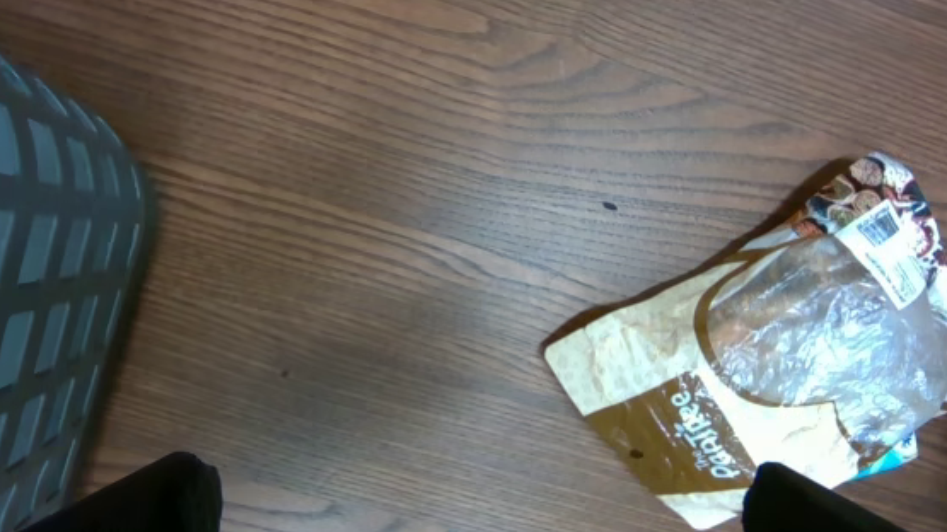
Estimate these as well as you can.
Would moving the gripper 0.2 m in its pointing direction leave it still before the grey basket located at 41,196? Reply YES or NO. -> NO
What left-right shift would put the TCP in line with the grey basket located at 41,196? -> 0.14 m left
Does the hand have to go higher or lower in its camera image to point at the grey basket located at 41,196? -> up
